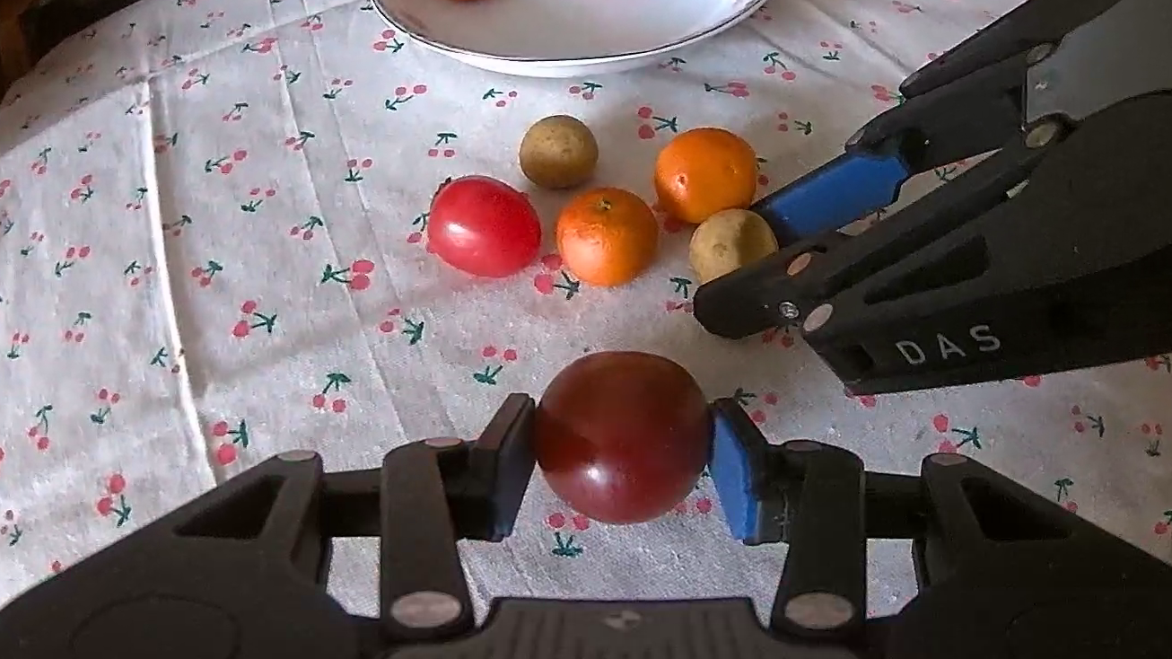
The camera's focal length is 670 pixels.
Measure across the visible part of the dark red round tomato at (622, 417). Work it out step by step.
Real size ~ 3.8 cm
Edge pixels: (619, 524), (625, 351)
Apparent size = sqrt((625 - 619)**2 + (524 - 351)**2) = 173 px
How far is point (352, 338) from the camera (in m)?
0.188
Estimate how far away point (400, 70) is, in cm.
26.6
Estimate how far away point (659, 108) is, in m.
0.250
